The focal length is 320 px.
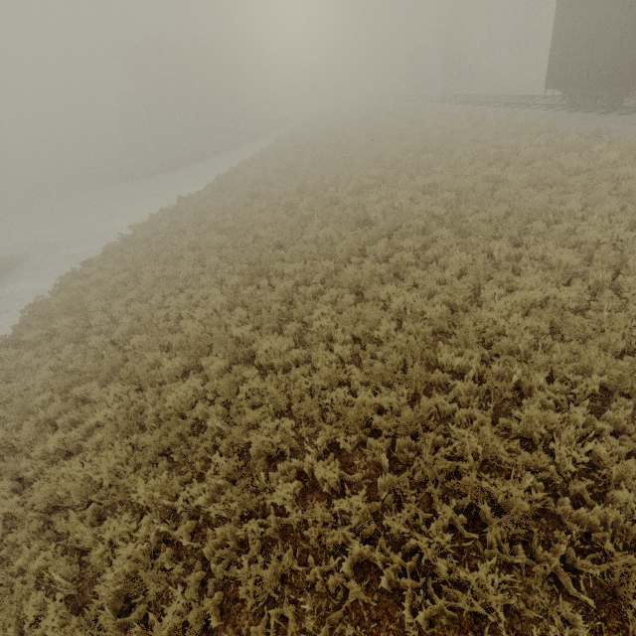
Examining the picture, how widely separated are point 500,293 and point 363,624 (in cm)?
676

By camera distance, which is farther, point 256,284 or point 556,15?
point 556,15

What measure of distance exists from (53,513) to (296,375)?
16.4 ft

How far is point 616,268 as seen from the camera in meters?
7.12

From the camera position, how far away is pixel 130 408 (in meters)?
7.09

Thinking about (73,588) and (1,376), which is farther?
(1,376)

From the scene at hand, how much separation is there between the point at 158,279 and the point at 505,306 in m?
11.7

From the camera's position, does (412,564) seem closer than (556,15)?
Yes

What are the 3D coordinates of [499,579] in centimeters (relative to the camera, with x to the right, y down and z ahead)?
(189, 273, 332)

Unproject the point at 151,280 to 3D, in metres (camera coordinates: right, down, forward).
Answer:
(-6.40, -1.43, 12.23)

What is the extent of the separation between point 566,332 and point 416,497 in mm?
4065

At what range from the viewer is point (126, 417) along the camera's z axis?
6484 millimetres

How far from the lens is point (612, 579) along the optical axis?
3.28m

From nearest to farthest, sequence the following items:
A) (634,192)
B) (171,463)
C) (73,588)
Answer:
1. (73,588)
2. (171,463)
3. (634,192)

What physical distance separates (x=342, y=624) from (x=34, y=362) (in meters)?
10.7

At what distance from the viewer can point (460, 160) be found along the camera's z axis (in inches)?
573

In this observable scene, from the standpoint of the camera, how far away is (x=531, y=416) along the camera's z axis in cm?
471

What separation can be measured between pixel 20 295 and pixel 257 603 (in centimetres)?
2023

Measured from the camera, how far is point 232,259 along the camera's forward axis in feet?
39.7

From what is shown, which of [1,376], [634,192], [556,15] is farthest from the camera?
[556,15]

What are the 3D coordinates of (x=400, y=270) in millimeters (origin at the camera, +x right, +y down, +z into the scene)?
(2310, -1314, 8852)
